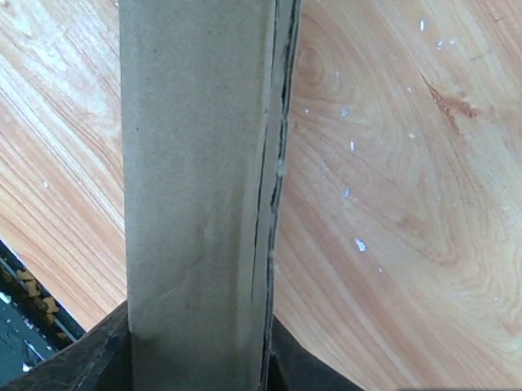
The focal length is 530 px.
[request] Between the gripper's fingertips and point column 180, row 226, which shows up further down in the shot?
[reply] The gripper's fingertips.
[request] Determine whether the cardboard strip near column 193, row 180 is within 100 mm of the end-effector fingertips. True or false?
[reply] True.
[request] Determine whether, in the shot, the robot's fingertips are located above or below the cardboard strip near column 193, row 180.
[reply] Below.
